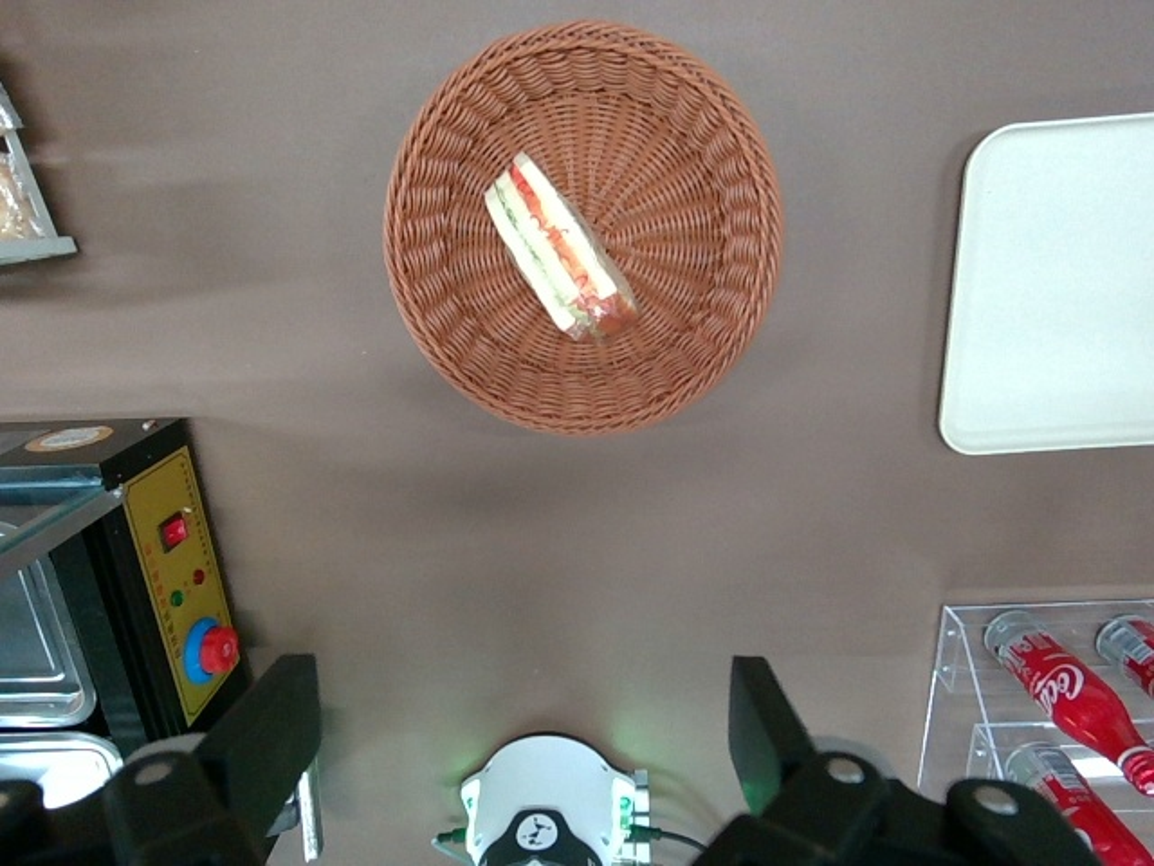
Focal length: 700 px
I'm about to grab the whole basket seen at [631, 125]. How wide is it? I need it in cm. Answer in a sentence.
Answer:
From the image, the width of the whole basket seen at [631, 125] is estimated at 28.7 cm.
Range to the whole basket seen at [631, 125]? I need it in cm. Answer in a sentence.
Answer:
Measured from the camera, the whole basket seen at [631, 125] is 52.2 cm away.
